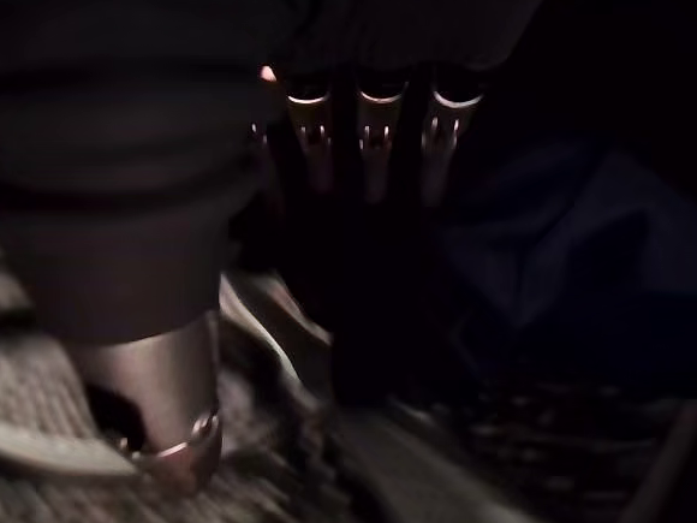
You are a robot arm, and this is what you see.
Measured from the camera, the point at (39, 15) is 3.6 cm away.
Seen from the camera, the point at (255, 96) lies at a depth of 5.6 cm.
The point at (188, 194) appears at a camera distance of 5.5 cm.
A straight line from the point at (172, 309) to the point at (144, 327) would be 0.5 cm long.
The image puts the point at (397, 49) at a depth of 7.9 cm.
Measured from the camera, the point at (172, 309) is 6.4 cm away.
